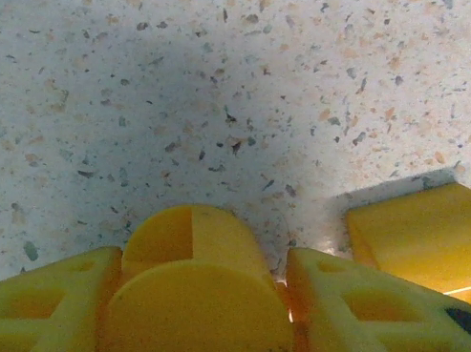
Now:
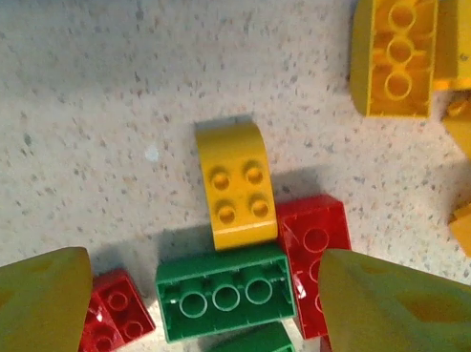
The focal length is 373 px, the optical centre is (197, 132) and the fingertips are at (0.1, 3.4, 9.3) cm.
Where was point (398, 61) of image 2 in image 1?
out of view
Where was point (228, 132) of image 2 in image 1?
[418, 209]
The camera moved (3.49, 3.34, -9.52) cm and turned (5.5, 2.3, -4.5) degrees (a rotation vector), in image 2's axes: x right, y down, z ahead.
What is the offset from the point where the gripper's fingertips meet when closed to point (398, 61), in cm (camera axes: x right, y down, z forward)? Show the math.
Match in image 1: out of view, so can't triangulate
Depth ≈ 17.6 cm
Right of the camera = (x - centre x) * depth / focal length = (398 - 197) * 17.6 / 373 = 9.5 cm
Down from the camera = (y - centre y) * depth / focal length = (61 - 132) * 17.6 / 373 = -3.4 cm
Offset = (right, down, depth) - fingertips = (9.5, -3.4, 17.6) - (0.1, 3.4, 9.3) = (9.4, -6.8, 8.3) cm
Would closing now pinch that exact spot? no
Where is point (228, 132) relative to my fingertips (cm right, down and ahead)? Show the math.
Match in image 1: (418, 209)
Lens distortion: small
Without the rotation = (418, 209) rotated by (-5.5, -2.3, 4.5) degrees = (396, 262)
Disparity in x = 396 - 228 = 168 px
Pixels from centre = 396 - 197 = 199 px
Depth = (focal length * move right - pixels from centre * move ahead) / disparity = (373 * 3.49 - 199 * (-9.52)) / 168 = (1301.77 - (-1894.48)) / 168 = 3196.25 / 168 = 19.0 cm
Right of the camera = (x - centre x) * depth / focal length = (228 - 197) * 19.0 / 373 = 1.6 cm
Down from the camera = (y - centre y) * depth / focal length = (132 - 132) * 19.0 / 373 = 0.0 cm
Offset = (right, down, depth) - fingertips = (1.6, 0.0, 19.0) - (0.1, 3.4, 9.3) = (1.5, -3.4, 9.7) cm
Would closing now pinch that exact spot? no
